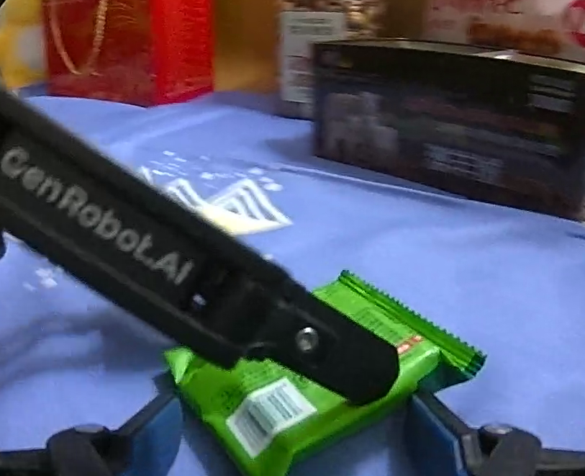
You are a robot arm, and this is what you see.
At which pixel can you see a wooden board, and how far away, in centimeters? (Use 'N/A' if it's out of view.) N/A
